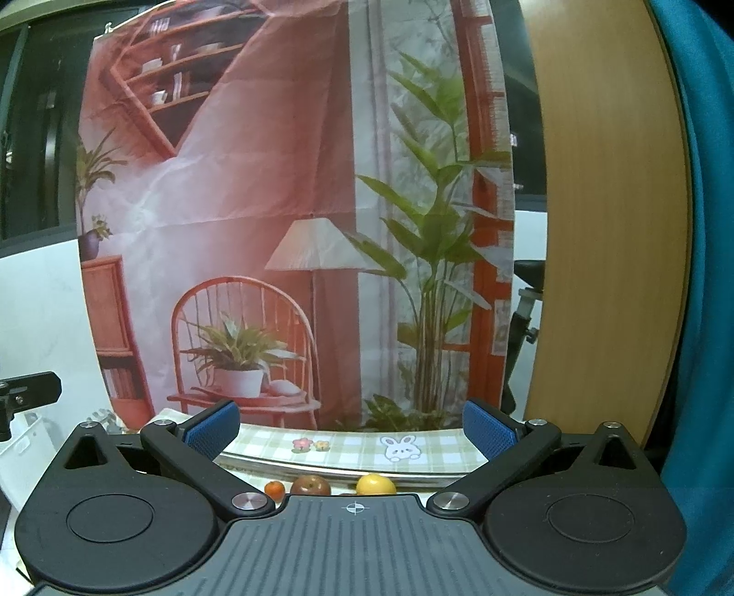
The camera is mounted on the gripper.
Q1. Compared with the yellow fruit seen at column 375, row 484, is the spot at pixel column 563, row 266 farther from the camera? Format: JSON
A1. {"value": true}

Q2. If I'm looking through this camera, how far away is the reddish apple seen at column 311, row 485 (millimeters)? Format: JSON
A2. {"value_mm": 484}

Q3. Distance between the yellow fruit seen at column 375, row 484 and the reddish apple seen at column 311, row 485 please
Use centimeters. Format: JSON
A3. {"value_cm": 9.9}

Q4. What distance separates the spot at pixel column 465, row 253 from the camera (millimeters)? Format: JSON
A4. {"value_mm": 781}

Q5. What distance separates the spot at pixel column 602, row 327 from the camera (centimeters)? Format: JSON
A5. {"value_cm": 52.1}

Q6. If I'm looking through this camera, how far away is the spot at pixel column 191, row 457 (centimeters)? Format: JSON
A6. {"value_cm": 7.1}

